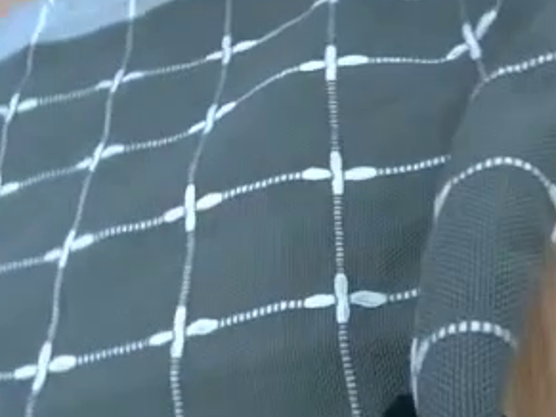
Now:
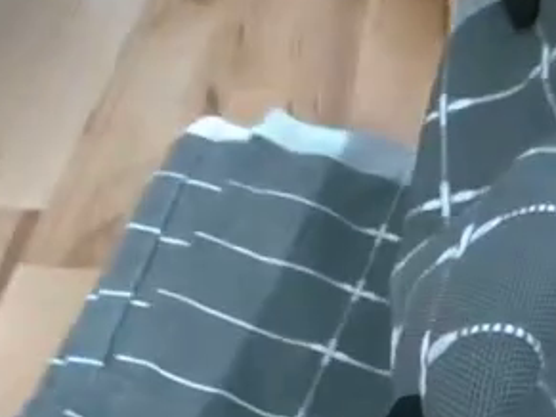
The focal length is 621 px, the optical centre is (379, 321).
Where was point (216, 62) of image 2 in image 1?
out of view
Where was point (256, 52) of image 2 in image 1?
out of view
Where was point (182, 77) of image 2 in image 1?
out of view
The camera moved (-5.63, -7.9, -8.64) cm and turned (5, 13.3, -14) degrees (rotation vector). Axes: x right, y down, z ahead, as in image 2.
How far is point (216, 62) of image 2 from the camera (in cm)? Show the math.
Same point in image 1: out of view, so can't triangulate
Depth by eye ≈ 34.8 cm
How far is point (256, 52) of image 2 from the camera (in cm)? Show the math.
Same point in image 1: out of view, so can't triangulate
Depth by eye ≈ 35.3 cm
